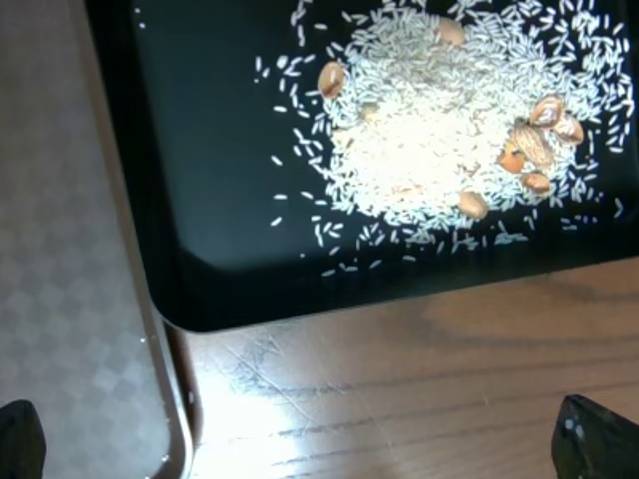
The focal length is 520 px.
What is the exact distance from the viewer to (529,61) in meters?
0.275

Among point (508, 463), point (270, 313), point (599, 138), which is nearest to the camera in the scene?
point (270, 313)

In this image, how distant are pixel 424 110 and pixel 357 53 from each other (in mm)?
45

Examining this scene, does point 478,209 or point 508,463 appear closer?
point 478,209

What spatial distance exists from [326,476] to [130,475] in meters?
0.114

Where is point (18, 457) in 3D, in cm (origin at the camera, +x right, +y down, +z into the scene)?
(-5.2, 3.8, 8.5)

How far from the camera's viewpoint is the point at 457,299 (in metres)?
0.291

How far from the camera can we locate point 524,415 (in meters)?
0.301

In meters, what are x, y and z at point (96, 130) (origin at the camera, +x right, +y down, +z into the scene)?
(-0.117, -0.057, 0.267)

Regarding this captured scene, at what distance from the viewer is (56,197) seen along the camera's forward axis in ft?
0.883

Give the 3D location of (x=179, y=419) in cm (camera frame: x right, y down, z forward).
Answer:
(-7.9, 10.2, 28.5)

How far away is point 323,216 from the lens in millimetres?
278

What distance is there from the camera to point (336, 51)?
0.269 m

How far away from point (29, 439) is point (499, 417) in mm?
270

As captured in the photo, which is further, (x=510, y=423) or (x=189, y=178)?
(x=510, y=423)

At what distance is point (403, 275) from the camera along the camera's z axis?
27.9cm

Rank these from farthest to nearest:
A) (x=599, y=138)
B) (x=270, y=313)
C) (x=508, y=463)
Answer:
(x=508, y=463) → (x=599, y=138) → (x=270, y=313)

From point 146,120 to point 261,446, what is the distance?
0.191m

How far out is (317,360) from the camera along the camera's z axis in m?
0.289

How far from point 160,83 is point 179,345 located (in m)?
0.141

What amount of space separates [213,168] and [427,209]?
0.378 feet

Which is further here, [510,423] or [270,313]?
[510,423]

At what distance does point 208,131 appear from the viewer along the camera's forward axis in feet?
0.884
